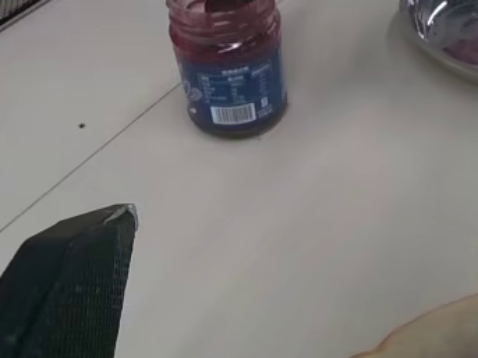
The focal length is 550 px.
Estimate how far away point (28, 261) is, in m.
0.072
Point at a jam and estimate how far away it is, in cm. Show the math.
Pixel: (227, 50)
Edge pixels: (175, 55), (279, 45)
Apparent span = √((279 - 175)² + (55 - 45)²) = 104 px
Actual span ≈ 5.2 cm
Distance from the camera = focal length · actual span / apparent span = 550 · 5.2 / 104 = 27.5 cm
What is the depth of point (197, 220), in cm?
27.1
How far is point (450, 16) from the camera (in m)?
0.360
